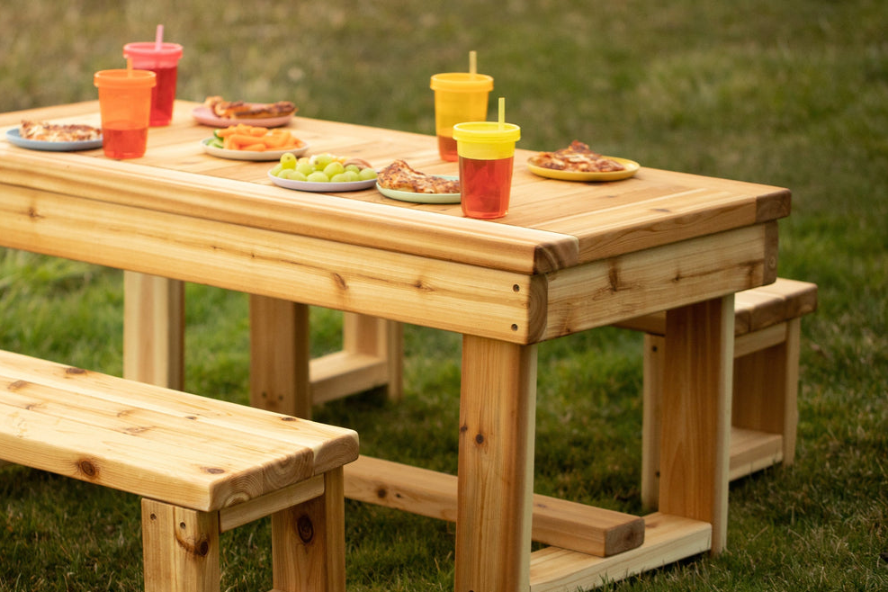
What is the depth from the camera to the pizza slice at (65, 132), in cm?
766.4
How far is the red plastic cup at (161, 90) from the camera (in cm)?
795.3
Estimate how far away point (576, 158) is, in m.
6.934
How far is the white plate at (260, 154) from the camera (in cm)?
725.8
